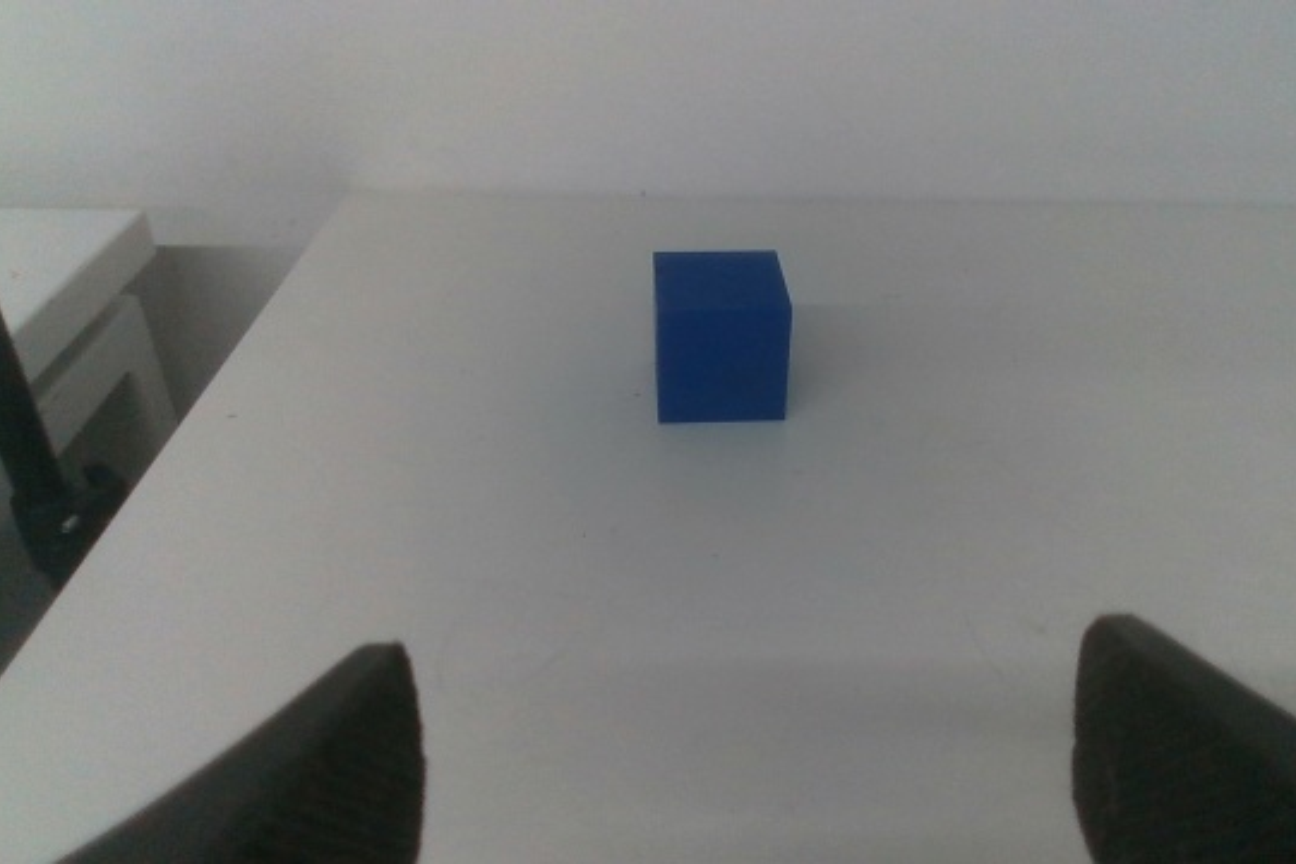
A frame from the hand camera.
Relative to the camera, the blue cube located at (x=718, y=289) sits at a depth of 41.5 centimetres.
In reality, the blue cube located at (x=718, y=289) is 5.0 centimetres wide.
